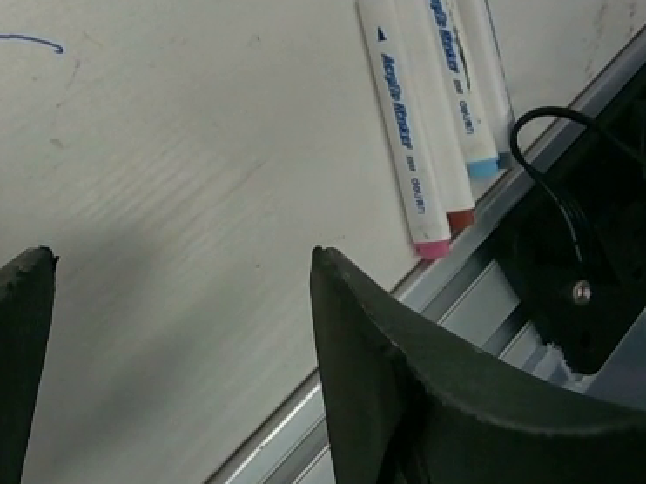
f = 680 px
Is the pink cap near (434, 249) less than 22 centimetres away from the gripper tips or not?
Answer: Yes
